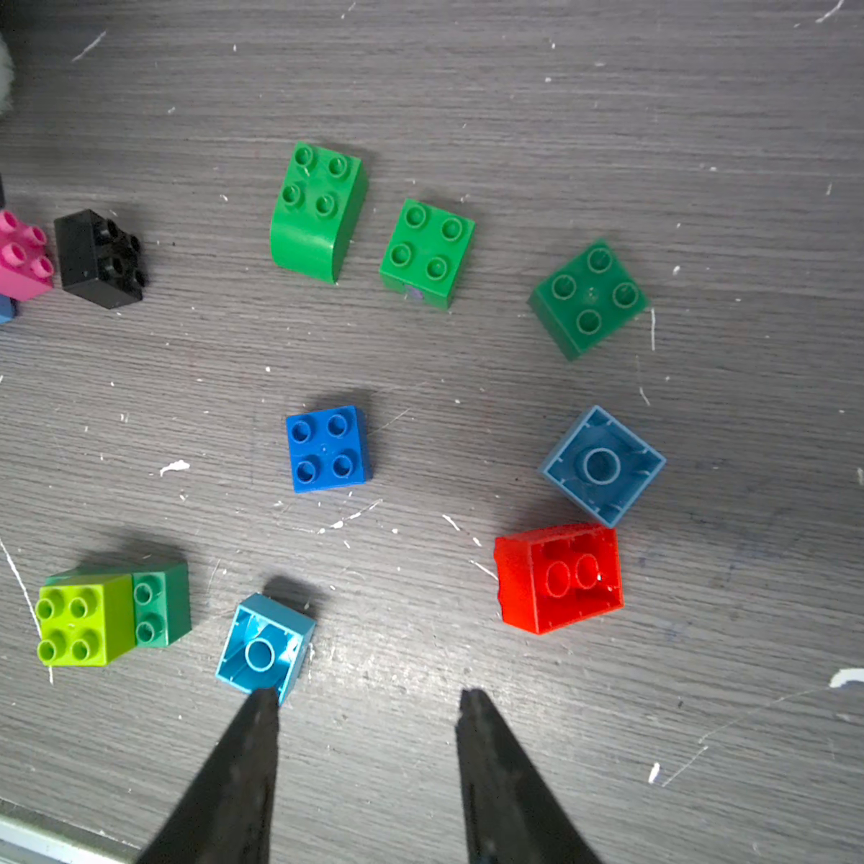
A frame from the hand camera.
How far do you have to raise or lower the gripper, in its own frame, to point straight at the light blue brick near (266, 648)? 3.4 in down
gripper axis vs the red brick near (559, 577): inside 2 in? no
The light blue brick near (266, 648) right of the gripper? no
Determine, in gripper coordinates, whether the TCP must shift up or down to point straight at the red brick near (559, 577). down
